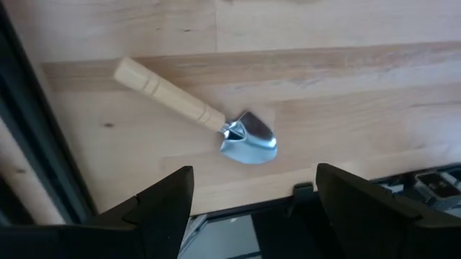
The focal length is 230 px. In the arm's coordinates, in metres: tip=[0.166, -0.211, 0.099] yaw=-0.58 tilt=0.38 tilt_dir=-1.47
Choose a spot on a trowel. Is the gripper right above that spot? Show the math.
Trowel: at (197, 114)
Going straight down, the gripper lands at: (213, 81)
Offset right in the image ≈ -0.017 m
Offset up in the image ≈ -0.021 m
Image right, in the arm's axes = (cos(yaw), sin(yaw)) = (cos(-0.58), sin(-0.58)) = (0.836, -0.548)
Image up, in the arm's axes = (-sin(yaw), cos(yaw)) = (0.548, 0.836)
Move = offset right × image right + offset up × image up = -0.017 × (0.836, -0.548) + (-0.021) × (0.548, 0.836) = (-0.026, -0.008) m
New position = tip + move = (0.166, -0.211) + (-0.026, -0.008) = (0.140, -0.219) m
Distance to move = √((-0.026)² + (-0.008)²) = 0.027 m
Lined up (within 0.02 m)? 0.027 ≥ 0.02, so no
